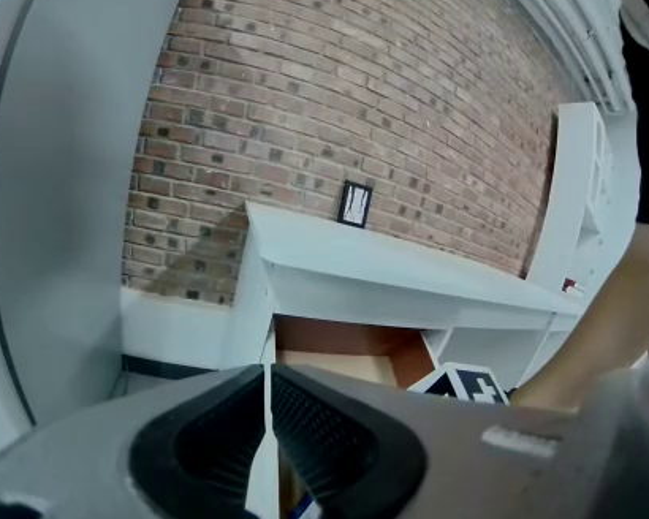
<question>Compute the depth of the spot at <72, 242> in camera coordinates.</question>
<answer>It's 30.1 centimeters away.</answer>
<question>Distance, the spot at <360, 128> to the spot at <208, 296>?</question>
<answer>Around 81.9 centimeters, point to point.</answer>
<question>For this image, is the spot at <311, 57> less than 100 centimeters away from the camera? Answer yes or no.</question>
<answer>yes</answer>
